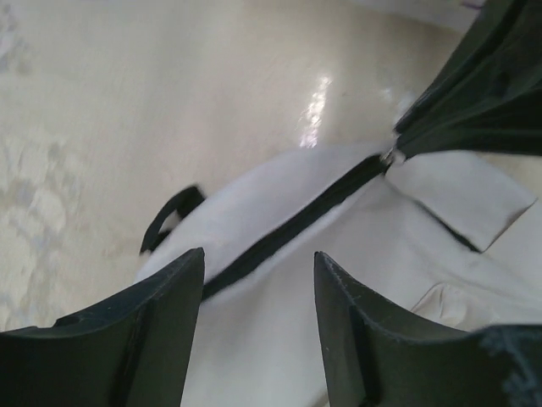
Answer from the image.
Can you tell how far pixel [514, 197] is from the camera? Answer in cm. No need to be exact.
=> 23 centimetres or so.
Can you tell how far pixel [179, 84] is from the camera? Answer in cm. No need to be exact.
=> 29 centimetres or so.
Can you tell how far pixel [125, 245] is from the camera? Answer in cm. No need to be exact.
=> 27 centimetres or so.
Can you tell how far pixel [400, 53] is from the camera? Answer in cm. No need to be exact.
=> 27 centimetres or so.
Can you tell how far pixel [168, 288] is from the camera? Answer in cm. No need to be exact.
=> 10 centimetres or so.
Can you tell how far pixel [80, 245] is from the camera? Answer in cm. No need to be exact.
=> 28 centimetres or so.
